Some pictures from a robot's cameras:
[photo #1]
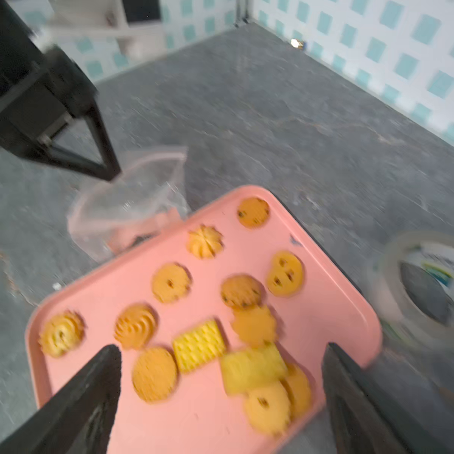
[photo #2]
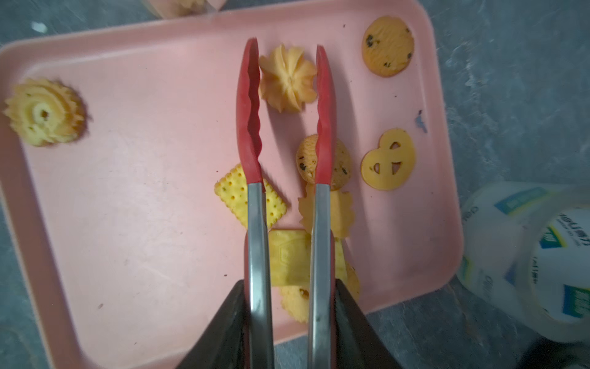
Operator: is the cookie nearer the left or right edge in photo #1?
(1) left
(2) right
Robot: (1) left
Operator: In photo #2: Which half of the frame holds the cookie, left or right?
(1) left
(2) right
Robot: (2) right
